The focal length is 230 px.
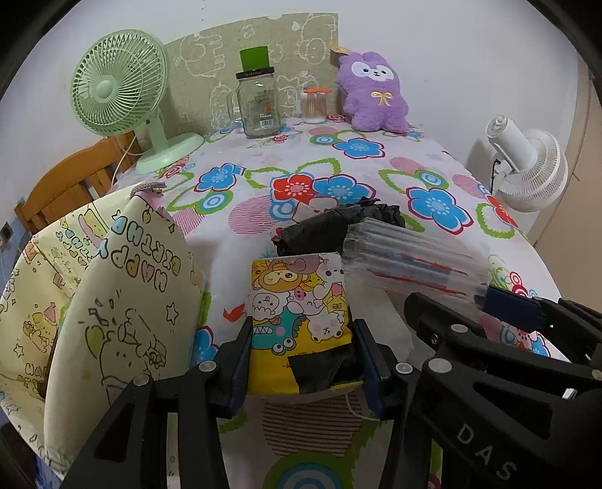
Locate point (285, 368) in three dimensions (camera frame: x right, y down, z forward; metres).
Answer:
(-0.008, 0.044, 0.091)

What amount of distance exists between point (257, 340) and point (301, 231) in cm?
9.4

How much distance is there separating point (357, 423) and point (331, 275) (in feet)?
0.288

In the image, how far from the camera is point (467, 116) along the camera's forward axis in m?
0.458

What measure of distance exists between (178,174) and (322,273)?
13.71 inches

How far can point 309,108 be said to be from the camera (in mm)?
416

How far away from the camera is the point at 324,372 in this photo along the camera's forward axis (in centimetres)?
9.0

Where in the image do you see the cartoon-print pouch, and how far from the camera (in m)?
[298,301], 0.112 m

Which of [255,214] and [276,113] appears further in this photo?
[276,113]

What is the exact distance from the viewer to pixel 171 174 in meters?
0.344

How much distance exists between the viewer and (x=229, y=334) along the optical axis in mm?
150

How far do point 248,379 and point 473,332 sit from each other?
9.3 centimetres

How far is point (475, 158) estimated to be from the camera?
564 mm

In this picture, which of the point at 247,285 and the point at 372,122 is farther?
the point at 372,122

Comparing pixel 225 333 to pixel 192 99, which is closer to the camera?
pixel 225 333

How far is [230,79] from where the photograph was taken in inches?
15.79

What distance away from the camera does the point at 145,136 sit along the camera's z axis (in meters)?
0.465

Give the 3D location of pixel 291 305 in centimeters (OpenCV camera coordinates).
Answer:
(-0.6, 2.0, 11.0)
